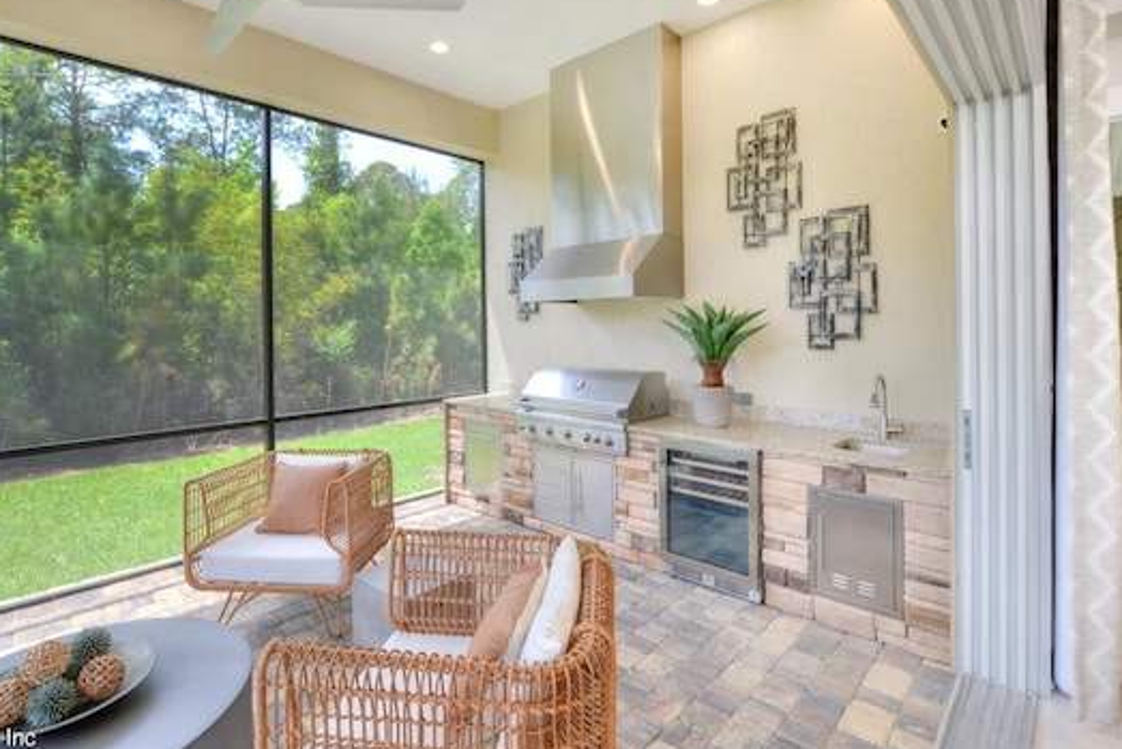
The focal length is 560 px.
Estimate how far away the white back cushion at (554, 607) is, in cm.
124.9
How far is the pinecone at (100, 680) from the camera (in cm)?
136.7
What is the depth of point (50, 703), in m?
1.295
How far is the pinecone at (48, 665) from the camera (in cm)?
137.4
